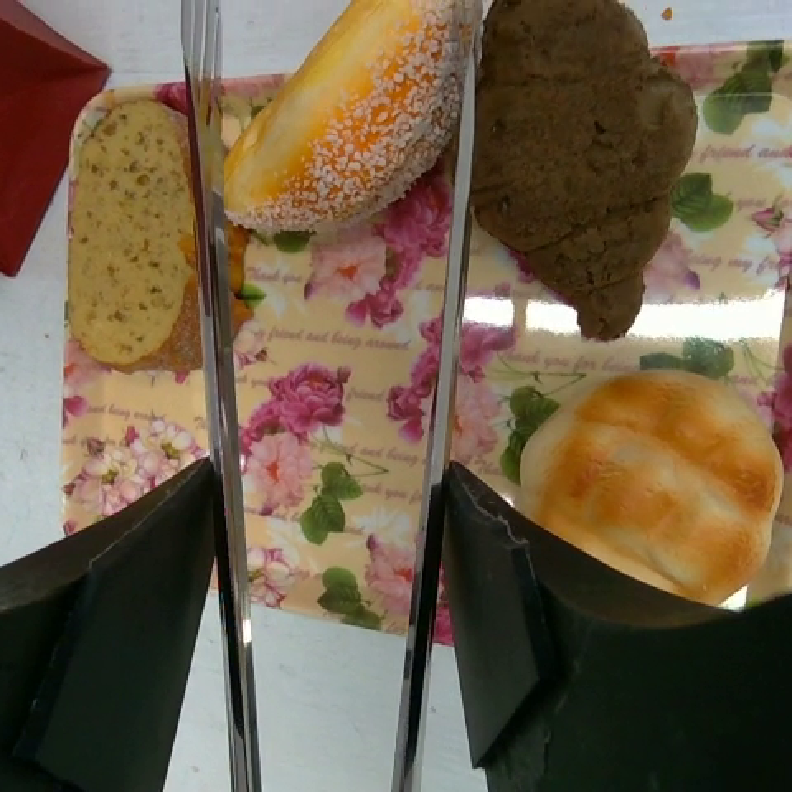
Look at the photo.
Q1. Is a leftward move in the image the correct choice for getting from the round bun to the sesame roll?
A1. yes

Q2. If the gripper visits the brown croissant and then comes home, is the outward part of the trip rightward as seen from the wrist camera?
A2. yes

Q3. To shift a digital zoom from framing the sesame roll to framing the round bun, which horizontal direction must the view pan in the image, left or right?
A3. right

Q4. Of left or right, which half of the picture contains the brown croissant?
A4. right

